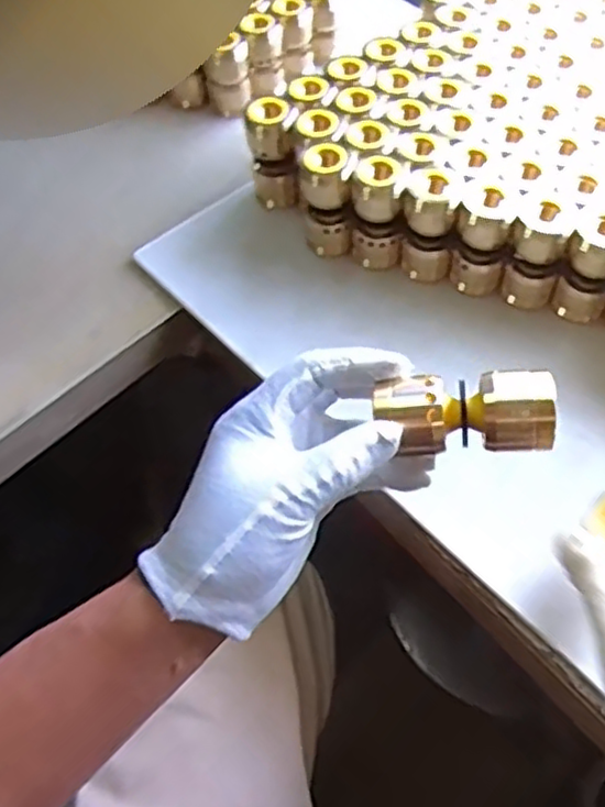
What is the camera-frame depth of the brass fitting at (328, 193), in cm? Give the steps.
Edges: (325, 142), (325, 257)
Real size across the line of sight: about 9.1 cm
Size in the image = 257 - 142 = 115 px
Focal length: about 730 px
Distance from the camera = focal length * real size / size in the image = 730 * 9.1 / 115 = 57.8 cm
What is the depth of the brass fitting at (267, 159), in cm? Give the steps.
Edges: (267, 96), (273, 209)
Real size across the line of sight: about 9.4 cm
Size in the image = sqrt((273 - 267)^2 + (209 - 96)^2) = 113 px
Distance from the camera = focal length * real size / size in the image = 730 * 9.4 / 113 = 60.7 cm
